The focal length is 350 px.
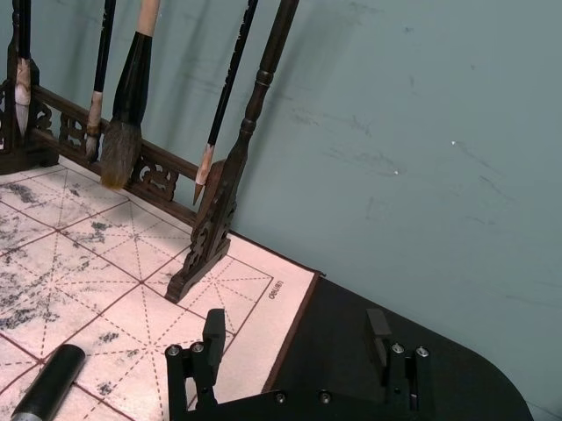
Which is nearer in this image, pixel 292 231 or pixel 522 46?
pixel 522 46

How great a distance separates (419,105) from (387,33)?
7.5 centimetres

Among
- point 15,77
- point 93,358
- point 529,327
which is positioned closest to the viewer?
point 93,358

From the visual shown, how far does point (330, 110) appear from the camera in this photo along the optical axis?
365 millimetres

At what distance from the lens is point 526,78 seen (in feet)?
1.013

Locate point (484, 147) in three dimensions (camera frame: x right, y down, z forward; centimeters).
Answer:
(20.1, -6.2, 33.7)

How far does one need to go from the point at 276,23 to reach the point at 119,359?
0.865ft

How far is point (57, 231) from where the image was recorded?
1.069 ft

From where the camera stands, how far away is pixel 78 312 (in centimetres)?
26.1

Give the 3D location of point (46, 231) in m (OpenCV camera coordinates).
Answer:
(-0.217, 0.020, 0.320)

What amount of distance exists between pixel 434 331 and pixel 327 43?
0.331 metres

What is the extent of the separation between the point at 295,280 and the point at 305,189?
0.342ft

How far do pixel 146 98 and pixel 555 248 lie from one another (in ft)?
1.382

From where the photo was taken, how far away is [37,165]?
0.400m

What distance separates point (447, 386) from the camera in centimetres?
32.0

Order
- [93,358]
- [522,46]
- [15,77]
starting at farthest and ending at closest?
1. [15,77]
2. [522,46]
3. [93,358]

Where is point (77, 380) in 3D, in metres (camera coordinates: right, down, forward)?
(-0.130, 0.110, 0.221)

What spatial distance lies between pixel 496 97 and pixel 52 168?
48.8cm

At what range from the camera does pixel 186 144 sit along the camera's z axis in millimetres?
427

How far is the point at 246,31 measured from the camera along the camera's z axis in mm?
246

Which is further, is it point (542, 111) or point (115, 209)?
point (115, 209)

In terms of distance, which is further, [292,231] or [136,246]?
[292,231]

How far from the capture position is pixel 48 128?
0.433 metres
